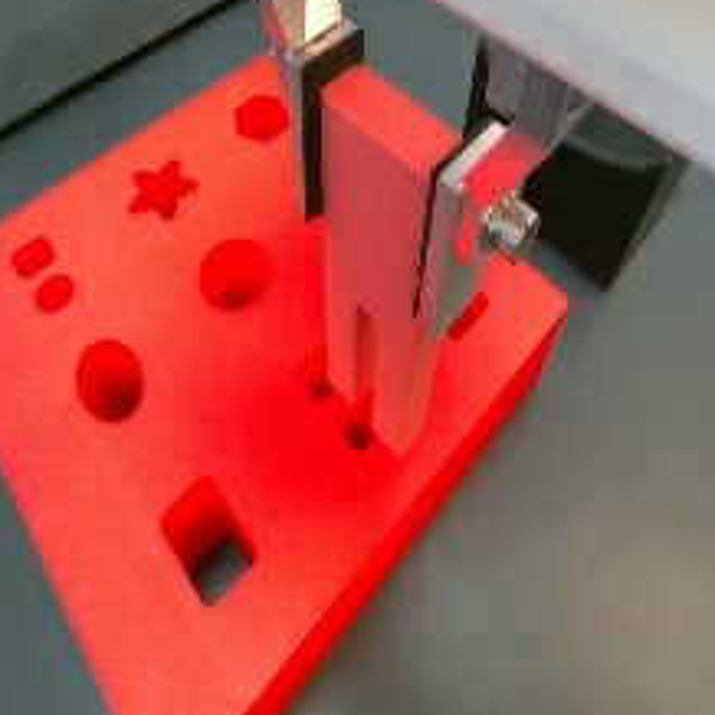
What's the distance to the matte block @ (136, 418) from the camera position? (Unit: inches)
8.5 in

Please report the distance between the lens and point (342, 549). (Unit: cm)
19.4 cm

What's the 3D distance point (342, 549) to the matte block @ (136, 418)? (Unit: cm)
9.7 cm

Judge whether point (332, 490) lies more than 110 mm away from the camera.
yep

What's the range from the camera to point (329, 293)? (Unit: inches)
6.6 in

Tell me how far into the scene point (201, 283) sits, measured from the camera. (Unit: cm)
25.3 cm

